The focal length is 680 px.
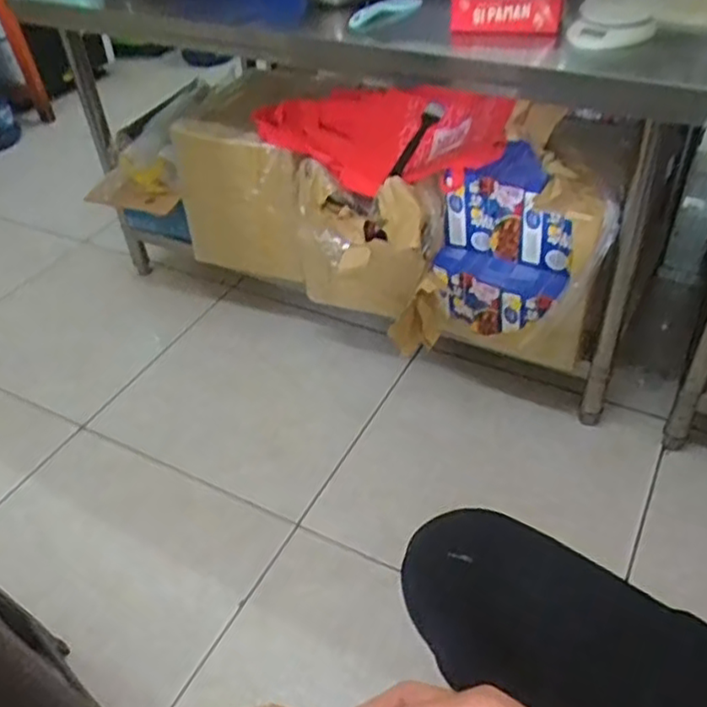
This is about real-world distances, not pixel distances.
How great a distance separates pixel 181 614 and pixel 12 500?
1.631ft

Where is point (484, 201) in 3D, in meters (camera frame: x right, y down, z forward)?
(0.259, -0.301, 1.338)

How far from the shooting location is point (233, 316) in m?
1.928

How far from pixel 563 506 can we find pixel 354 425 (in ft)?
1.595

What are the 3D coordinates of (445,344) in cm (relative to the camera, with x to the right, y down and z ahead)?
(22.6, -2.2, 167.0)

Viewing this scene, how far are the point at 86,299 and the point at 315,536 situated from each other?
1.071m

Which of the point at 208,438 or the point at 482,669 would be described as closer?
the point at 482,669

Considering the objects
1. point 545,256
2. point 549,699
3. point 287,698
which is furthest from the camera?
point 545,256

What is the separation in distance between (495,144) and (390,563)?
0.875m

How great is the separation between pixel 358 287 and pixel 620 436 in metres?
0.650

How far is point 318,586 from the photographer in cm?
127.7

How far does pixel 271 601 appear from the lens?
1232 mm

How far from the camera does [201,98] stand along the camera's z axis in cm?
175.6

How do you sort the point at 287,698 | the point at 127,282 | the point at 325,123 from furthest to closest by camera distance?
the point at 127,282
the point at 325,123
the point at 287,698

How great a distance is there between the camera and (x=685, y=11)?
1.067 meters

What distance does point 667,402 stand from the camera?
4.883ft

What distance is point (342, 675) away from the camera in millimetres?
1136

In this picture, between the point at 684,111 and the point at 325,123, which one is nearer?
the point at 684,111

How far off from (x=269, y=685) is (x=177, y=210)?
1.236 metres

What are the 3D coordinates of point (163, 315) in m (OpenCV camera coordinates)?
(-0.545, -0.108, 1.940)

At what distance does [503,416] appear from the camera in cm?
156.0

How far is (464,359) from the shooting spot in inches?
64.93

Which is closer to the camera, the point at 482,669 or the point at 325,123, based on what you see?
the point at 482,669
